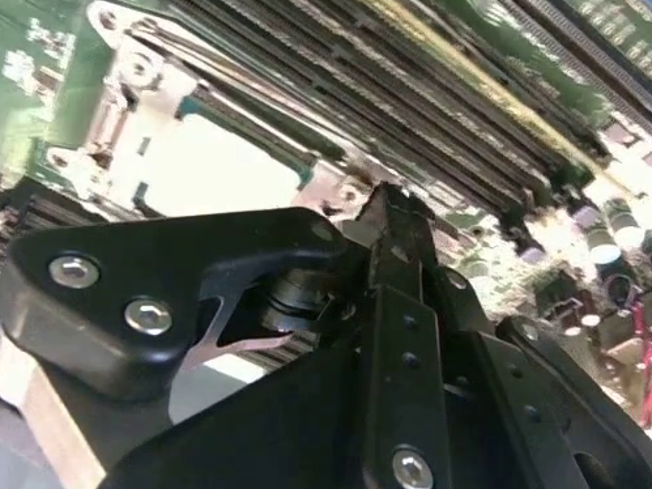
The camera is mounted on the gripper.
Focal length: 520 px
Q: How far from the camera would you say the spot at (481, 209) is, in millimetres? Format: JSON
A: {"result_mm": 167}
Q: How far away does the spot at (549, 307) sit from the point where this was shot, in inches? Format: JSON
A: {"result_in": 7.1}
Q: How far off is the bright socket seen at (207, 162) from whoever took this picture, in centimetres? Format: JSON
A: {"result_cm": 15.8}
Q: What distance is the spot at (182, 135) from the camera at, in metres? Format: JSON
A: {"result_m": 0.153}
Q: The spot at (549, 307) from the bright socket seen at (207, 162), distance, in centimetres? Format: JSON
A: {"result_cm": 12.6}
